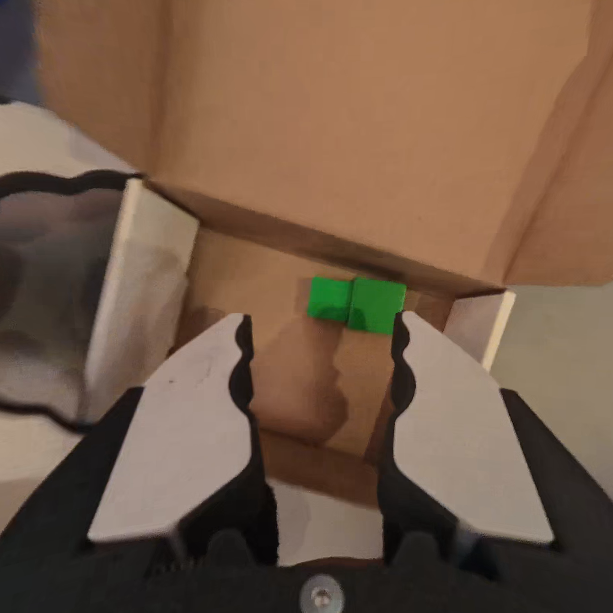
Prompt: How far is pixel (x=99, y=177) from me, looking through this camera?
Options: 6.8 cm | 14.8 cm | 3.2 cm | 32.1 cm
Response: 14.8 cm

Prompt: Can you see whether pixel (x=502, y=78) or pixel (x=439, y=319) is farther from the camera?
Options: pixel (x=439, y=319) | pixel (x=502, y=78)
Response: pixel (x=439, y=319)

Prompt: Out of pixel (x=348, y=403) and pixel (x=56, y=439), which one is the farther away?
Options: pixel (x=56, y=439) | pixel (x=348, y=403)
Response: pixel (x=348, y=403)

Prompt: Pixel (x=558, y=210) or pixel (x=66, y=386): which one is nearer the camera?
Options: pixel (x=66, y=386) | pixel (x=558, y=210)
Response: pixel (x=558, y=210)

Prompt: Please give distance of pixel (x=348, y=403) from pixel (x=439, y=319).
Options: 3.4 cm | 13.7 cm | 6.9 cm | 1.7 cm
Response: 6.9 cm

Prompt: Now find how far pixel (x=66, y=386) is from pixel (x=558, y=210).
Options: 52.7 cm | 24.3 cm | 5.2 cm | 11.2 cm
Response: 24.3 cm

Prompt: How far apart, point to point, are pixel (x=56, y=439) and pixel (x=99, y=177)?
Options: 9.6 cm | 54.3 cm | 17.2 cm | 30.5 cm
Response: 9.6 cm

